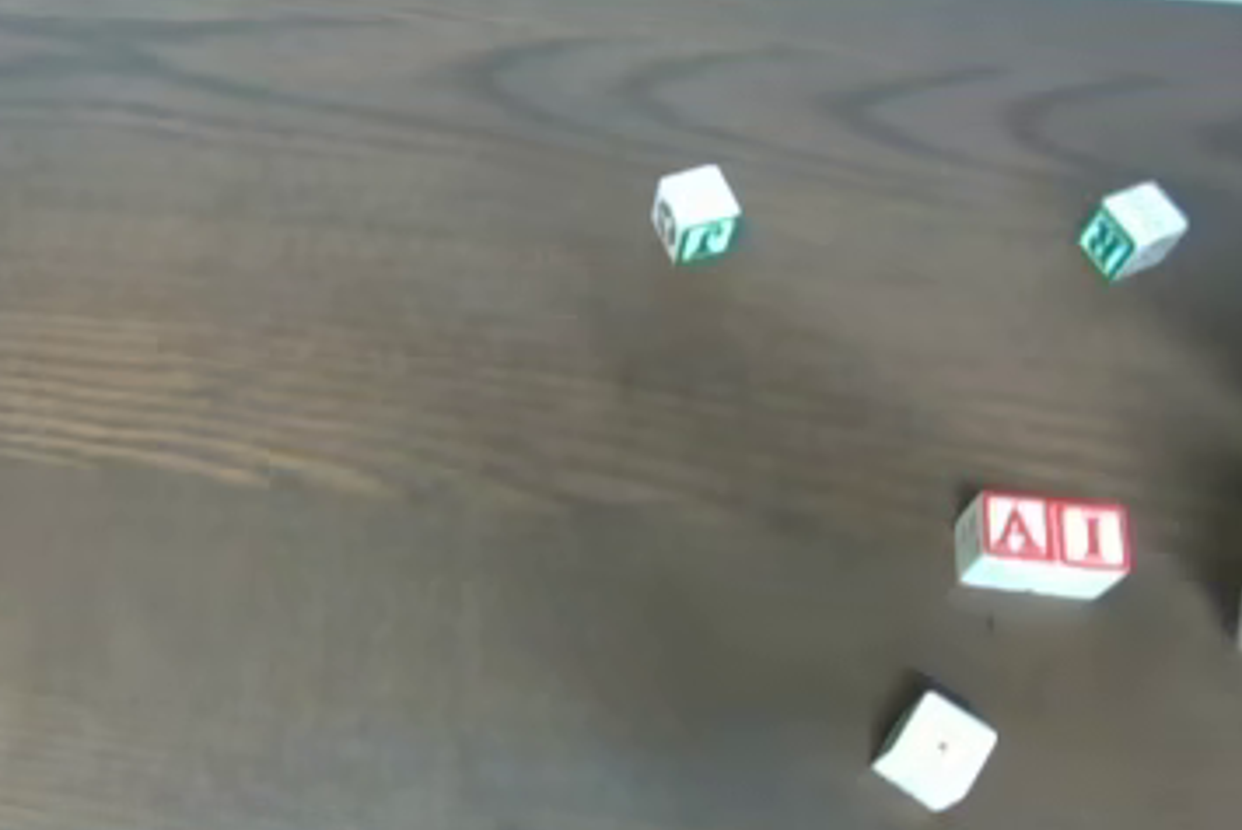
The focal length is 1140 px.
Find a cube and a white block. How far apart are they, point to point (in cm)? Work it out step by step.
Cube: pixel (697, 211), depth ≈ 53.0 cm
White block: pixel (932, 761), depth ≈ 42.8 cm
Difference in the image plane ≈ 24.7 cm
Depth difference = 53.0 - 42.8 = 10.2 cm
Straight-line distance = √(difference in the image plane² + depth difference²) = √(24.7² + 10.2²) = 26.7 cm
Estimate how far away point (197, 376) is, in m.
0.528
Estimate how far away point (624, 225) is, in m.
0.564
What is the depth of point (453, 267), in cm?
55.4
